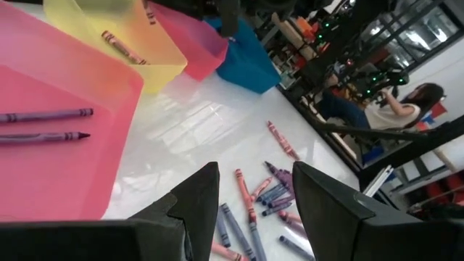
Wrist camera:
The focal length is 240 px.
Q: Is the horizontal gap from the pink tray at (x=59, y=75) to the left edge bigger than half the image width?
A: No.
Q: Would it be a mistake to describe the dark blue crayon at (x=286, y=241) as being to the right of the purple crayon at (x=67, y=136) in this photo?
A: No.
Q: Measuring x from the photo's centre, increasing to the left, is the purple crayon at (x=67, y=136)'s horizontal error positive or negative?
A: Positive.
